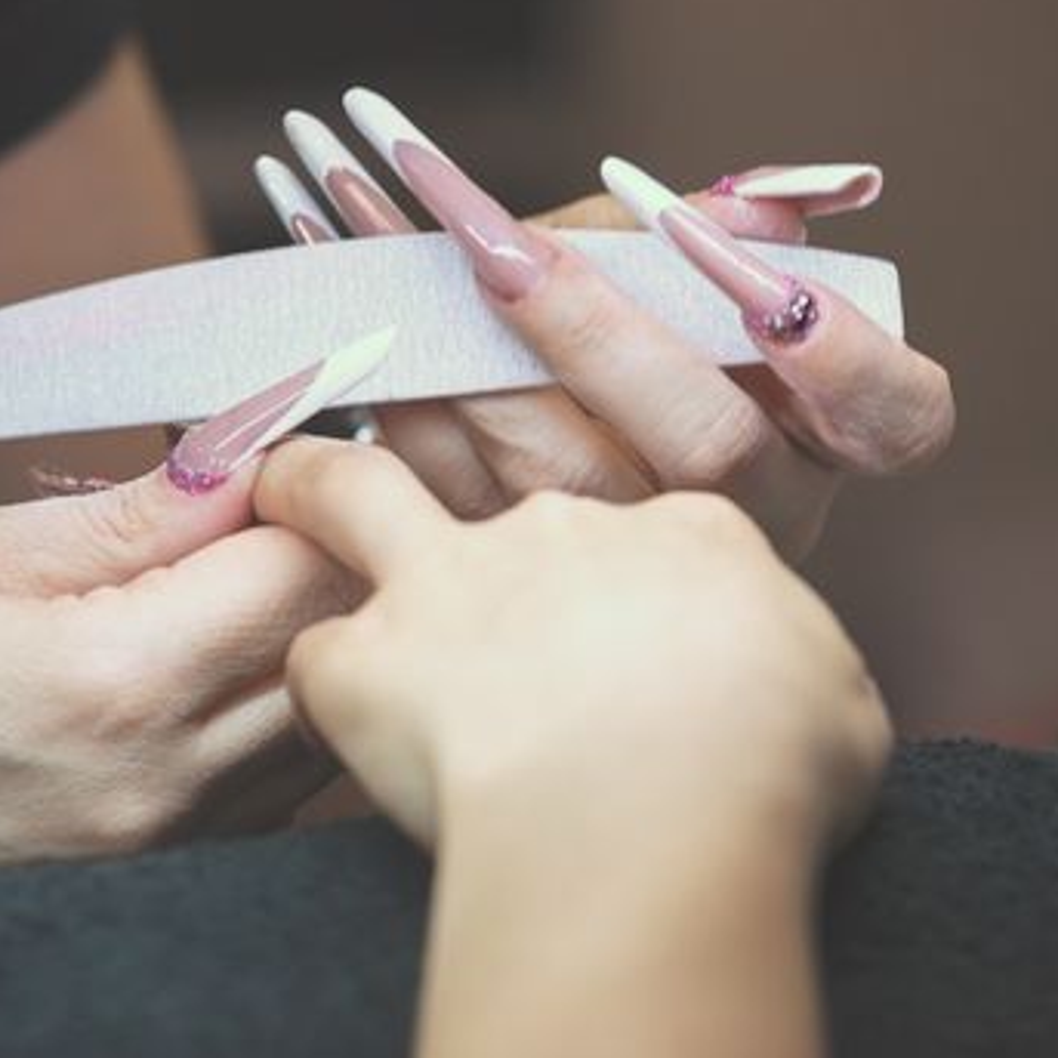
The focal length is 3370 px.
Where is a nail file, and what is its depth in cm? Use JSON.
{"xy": [269, 334], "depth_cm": 53.7}
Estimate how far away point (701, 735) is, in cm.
42.6
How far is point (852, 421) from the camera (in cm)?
55.2
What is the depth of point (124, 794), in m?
0.525
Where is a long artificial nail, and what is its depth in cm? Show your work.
Position in the image: (269, 414)
Opposite edges: (171, 479), (393, 331)
Apparent size = √((393 - 171)² + (479 - 331)²) = 267 px
True size ≈ 4.2 cm
Distance = focal length · true size / apparent size = 3370 · 4.2 / 267 = 53.0 cm
